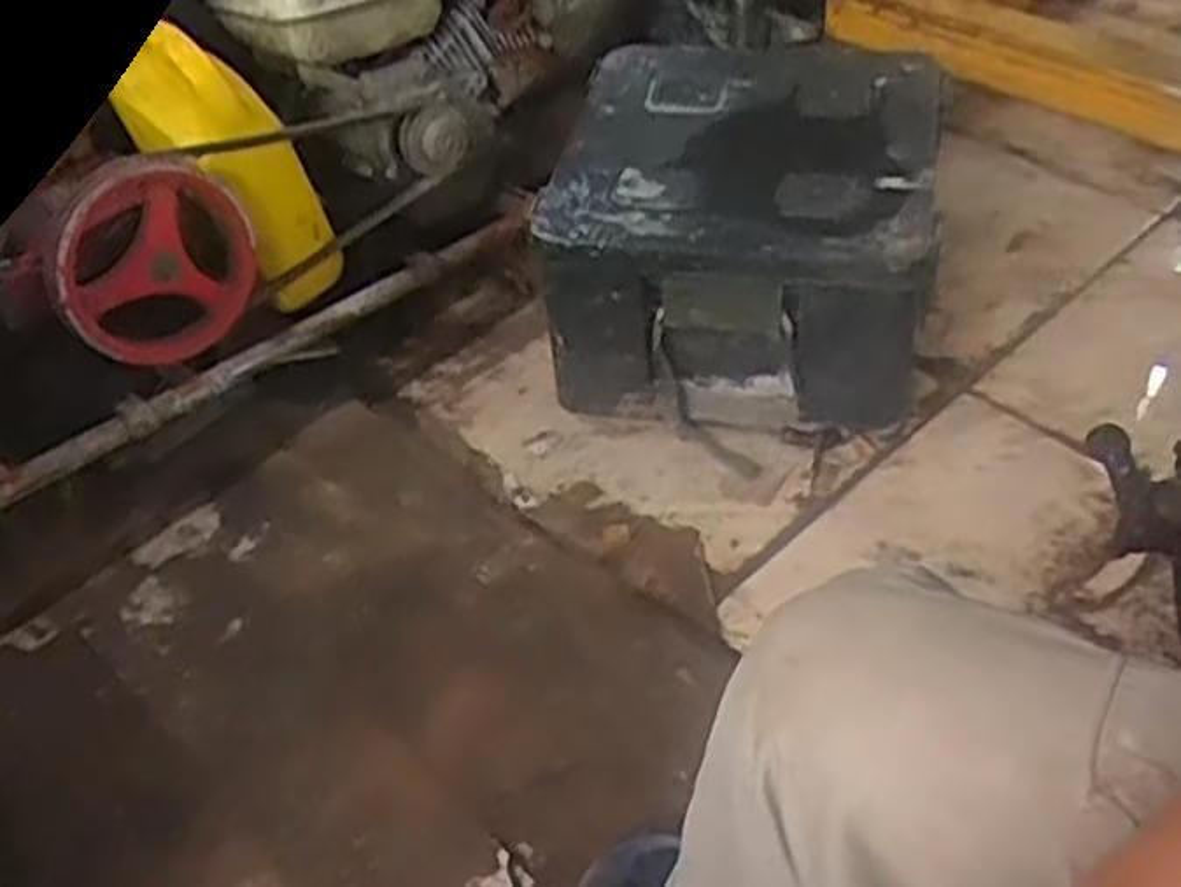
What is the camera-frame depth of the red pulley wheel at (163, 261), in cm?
105.9
